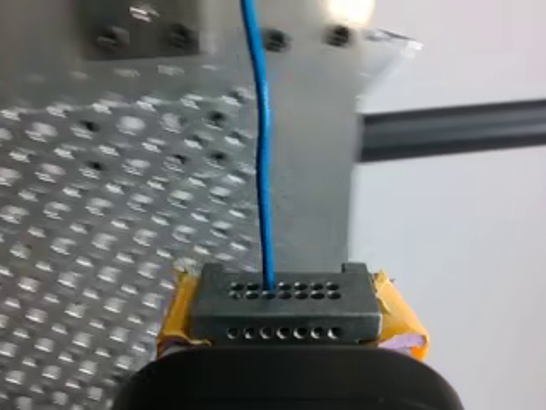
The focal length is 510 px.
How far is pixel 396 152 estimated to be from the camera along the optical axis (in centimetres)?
29.5

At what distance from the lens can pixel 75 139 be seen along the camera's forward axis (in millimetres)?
241

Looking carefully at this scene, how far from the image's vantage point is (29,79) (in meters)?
0.227

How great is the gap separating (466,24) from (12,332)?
292 mm

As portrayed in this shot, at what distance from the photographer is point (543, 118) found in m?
0.304

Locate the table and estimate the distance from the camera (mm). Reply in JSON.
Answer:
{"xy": [14, 212], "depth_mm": 250}

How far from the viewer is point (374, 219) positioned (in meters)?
0.313

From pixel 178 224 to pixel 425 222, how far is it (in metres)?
0.155

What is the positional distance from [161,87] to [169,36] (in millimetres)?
23

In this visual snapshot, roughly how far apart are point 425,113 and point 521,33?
6.5cm

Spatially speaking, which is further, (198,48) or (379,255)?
(379,255)

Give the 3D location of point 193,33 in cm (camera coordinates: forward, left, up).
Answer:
(22.6, 3.4, 7.4)

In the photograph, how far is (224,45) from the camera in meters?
0.233

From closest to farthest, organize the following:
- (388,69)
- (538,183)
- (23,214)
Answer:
1. (23,214)
2. (388,69)
3. (538,183)

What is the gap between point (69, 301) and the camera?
0.274m

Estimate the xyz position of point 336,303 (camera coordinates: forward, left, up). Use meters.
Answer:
(0.110, -0.014, -0.021)

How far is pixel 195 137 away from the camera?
0.817ft

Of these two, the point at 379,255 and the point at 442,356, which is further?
the point at 442,356
